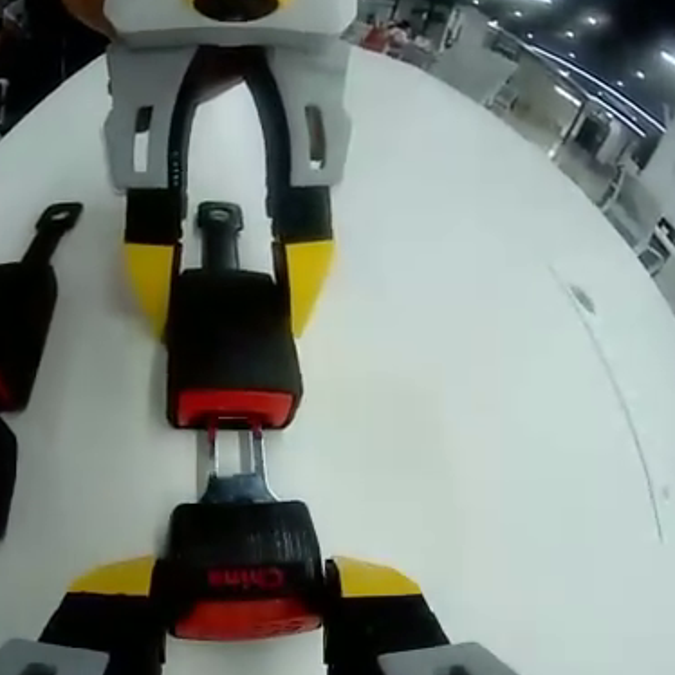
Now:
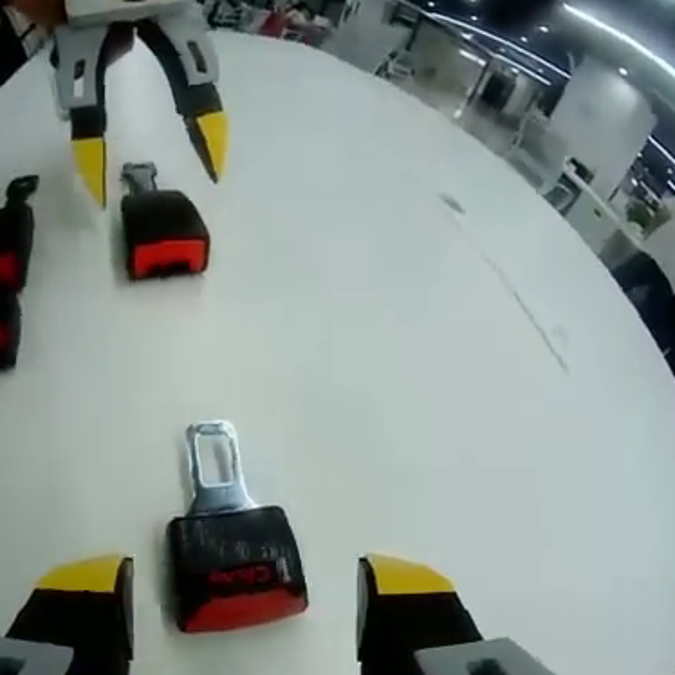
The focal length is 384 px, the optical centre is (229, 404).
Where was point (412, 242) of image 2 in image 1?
[543, 360]
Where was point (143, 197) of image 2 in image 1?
[214, 282]
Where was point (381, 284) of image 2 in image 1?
[510, 434]
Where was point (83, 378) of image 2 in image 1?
hidden
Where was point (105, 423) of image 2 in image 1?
hidden
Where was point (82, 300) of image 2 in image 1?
[109, 436]
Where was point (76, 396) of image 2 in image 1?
hidden
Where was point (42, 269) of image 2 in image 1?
[64, 366]
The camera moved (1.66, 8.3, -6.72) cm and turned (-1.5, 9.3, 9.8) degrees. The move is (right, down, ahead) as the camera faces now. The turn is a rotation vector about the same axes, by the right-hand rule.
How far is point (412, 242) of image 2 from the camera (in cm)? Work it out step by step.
Same point in image 1: (543, 360)
Lens distortion: too large to triangulate
Depth: about 33.4 cm
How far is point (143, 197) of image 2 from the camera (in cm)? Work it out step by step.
Same point in image 1: (214, 282)
Lens distortion: too large to triangulate
Depth: about 22.9 cm
